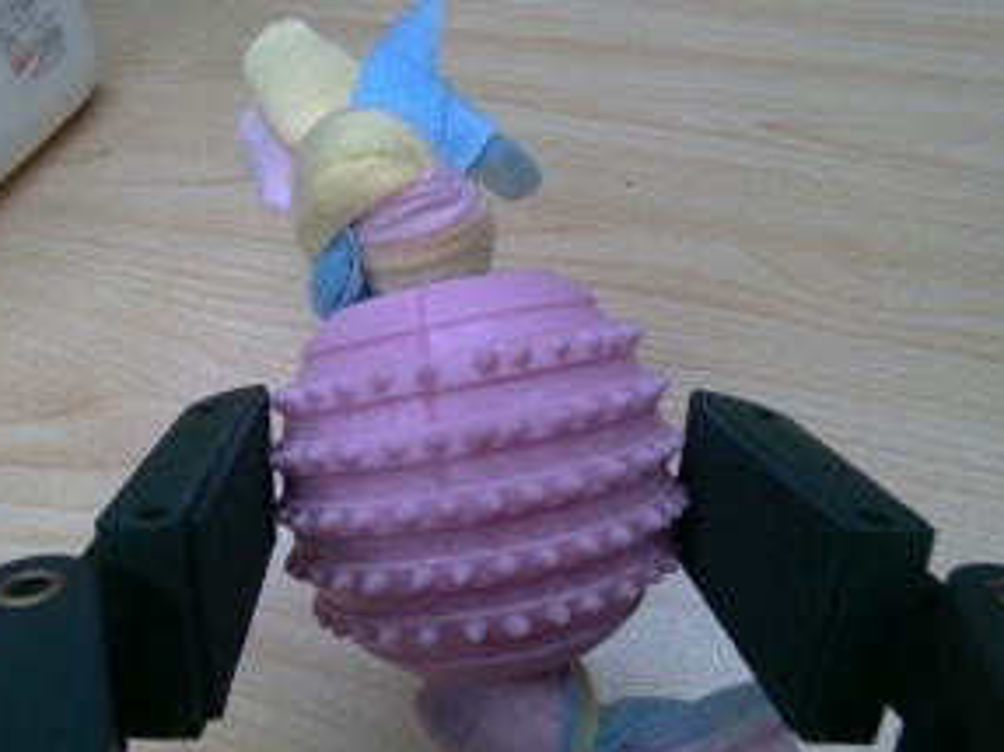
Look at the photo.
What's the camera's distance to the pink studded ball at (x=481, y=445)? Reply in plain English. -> The distance from the camera to the pink studded ball at (x=481, y=445) is 3.2 inches.
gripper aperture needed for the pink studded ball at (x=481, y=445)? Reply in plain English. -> The breadth of the pink studded ball at (x=481, y=445) is about 1.8 inches.
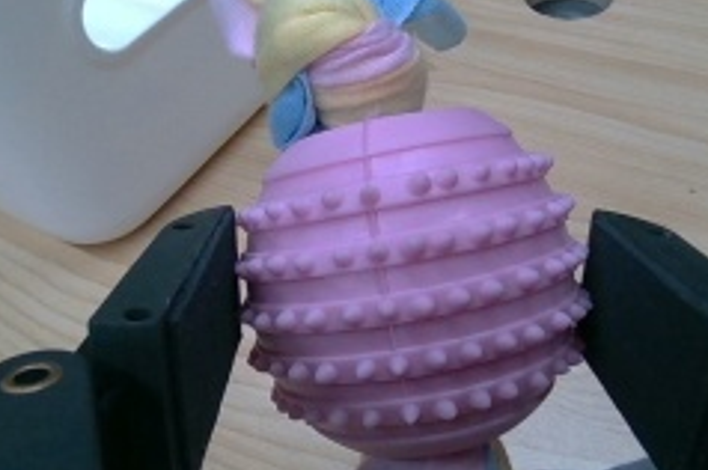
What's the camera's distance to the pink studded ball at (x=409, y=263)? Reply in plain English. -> The distance from the camera to the pink studded ball at (x=409, y=263) is 3.2 inches.
